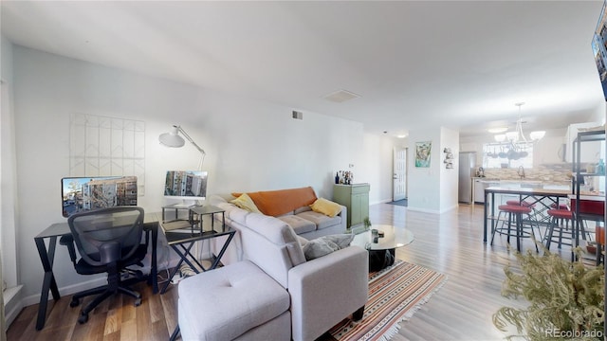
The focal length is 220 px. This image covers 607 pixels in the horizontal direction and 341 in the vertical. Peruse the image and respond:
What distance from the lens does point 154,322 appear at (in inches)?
73.6

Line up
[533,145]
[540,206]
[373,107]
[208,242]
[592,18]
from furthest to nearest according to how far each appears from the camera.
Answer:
[533,145]
[540,206]
[373,107]
[208,242]
[592,18]

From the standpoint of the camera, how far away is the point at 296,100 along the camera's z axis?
3701mm

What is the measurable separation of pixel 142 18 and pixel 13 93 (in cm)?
154

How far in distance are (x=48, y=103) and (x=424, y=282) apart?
4.28 metres

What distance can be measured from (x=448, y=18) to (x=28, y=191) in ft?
12.8

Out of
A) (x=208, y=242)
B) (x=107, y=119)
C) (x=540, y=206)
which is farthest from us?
(x=540, y=206)

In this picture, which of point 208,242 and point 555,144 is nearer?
point 208,242

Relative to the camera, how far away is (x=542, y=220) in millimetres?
4723

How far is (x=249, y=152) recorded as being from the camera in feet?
11.8

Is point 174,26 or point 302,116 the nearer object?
point 174,26

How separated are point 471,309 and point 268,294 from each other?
1.88m

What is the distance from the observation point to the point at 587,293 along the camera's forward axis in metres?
0.74

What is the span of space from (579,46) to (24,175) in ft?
17.1

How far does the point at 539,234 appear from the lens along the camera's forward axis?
4.05 metres

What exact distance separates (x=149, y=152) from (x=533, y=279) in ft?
11.1

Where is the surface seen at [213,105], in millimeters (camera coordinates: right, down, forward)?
(-1302, -944, 3207)

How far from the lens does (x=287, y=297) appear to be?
4.95ft

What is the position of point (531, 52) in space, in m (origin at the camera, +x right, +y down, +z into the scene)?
(2.14, -1.11, 2.07)

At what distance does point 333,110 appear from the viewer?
434cm

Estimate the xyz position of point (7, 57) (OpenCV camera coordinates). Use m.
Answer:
(-2.58, -0.99, 1.92)

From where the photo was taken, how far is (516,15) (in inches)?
62.2

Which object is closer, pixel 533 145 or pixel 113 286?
pixel 113 286
